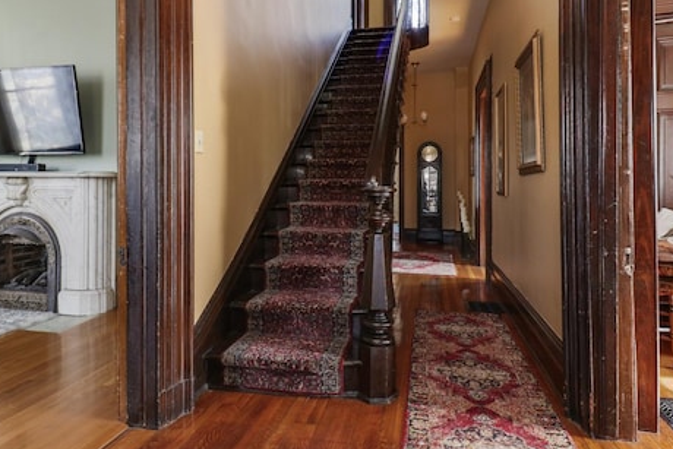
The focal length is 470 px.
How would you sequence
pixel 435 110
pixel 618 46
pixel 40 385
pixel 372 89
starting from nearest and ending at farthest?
pixel 618 46 → pixel 40 385 → pixel 372 89 → pixel 435 110

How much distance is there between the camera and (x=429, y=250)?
7.95 meters

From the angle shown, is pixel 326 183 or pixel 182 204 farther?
pixel 326 183

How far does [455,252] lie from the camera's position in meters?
7.87

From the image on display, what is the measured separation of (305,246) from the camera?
10.8 ft

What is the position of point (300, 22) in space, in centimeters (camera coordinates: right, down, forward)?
(-33, -187, 427)

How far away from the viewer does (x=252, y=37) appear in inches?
121

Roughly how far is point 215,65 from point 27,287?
10.2 ft

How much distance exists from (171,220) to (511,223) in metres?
2.80

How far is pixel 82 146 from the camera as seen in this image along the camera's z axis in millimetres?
4032

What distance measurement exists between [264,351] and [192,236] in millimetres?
709

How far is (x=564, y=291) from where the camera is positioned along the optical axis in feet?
7.03

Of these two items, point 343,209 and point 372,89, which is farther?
point 372,89

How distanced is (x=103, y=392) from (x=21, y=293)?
235cm

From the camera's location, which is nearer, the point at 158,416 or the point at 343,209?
the point at 158,416

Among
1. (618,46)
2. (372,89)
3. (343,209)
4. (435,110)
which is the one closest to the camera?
(618,46)

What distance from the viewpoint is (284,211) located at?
3583 mm

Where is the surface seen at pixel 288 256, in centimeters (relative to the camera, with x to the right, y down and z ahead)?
(-33, 22, 326)

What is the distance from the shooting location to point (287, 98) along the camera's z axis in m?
3.94

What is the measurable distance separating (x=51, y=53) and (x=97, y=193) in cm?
139

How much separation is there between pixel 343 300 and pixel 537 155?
1.40 meters

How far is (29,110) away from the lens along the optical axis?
406 centimetres

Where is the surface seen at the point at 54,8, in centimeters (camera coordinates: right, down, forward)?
(-252, -194, 408)
